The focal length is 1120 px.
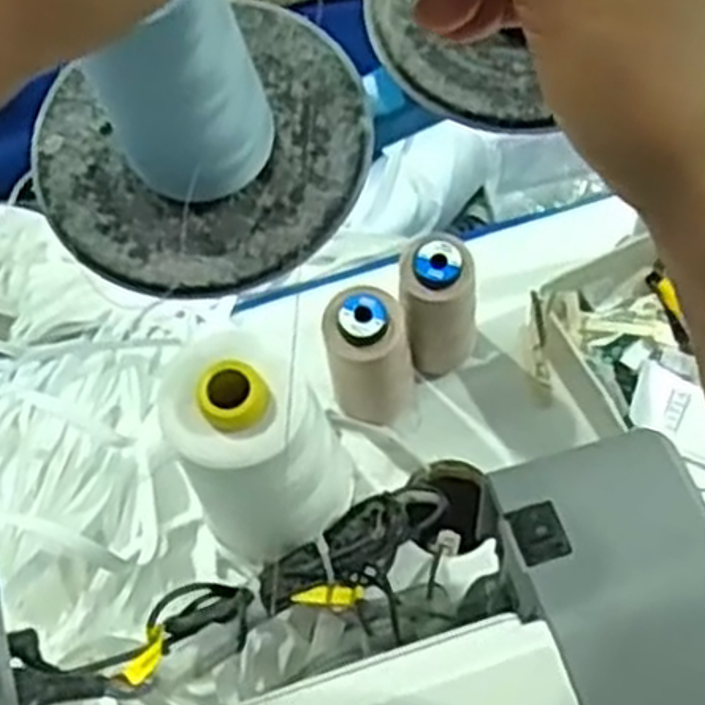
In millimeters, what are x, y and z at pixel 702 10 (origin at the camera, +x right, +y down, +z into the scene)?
(73, -72, 232)

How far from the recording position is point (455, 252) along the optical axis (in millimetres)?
612

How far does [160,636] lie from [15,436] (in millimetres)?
198

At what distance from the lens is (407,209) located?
0.85m

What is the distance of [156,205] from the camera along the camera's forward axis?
41.2 cm

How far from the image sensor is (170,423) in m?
0.53

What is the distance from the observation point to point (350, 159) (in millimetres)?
402

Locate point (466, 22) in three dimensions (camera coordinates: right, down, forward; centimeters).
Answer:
(2.7, -7.9, 26.8)

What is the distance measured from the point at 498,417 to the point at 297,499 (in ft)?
0.56

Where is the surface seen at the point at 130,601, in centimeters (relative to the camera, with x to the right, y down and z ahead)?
(-12.6, 14.1, 64.0)

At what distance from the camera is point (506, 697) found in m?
0.41

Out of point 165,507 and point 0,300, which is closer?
point 165,507

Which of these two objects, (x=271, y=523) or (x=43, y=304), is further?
(x=43, y=304)

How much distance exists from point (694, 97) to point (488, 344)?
0.47m

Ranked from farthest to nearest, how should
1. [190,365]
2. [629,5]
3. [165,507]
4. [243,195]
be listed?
1. [165,507]
2. [190,365]
3. [243,195]
4. [629,5]

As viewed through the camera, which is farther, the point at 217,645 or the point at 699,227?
the point at 217,645

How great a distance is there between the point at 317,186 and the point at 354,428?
31.3cm

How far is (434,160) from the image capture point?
0.85 metres

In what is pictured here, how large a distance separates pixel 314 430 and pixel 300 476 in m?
0.03

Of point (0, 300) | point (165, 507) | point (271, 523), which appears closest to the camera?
point (271, 523)

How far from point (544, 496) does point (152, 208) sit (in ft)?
0.64

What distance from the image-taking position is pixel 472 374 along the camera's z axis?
70.1 centimetres

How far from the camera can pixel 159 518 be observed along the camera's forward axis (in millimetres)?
670
